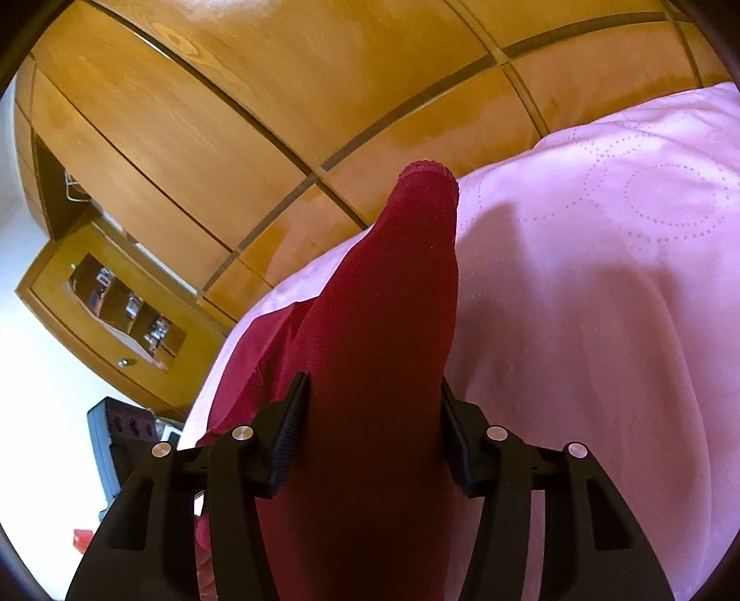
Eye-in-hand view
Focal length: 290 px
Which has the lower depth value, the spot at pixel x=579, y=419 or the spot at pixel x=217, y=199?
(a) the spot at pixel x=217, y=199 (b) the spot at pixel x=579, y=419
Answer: b
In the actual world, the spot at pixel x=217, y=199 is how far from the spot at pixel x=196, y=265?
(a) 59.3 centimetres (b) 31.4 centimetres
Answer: b
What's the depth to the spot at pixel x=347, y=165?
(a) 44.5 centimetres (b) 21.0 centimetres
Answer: a
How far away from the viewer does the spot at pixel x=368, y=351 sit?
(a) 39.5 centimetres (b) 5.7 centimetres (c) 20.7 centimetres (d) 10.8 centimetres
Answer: d
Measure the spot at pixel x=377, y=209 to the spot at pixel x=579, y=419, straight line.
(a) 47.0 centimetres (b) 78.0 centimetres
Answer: a
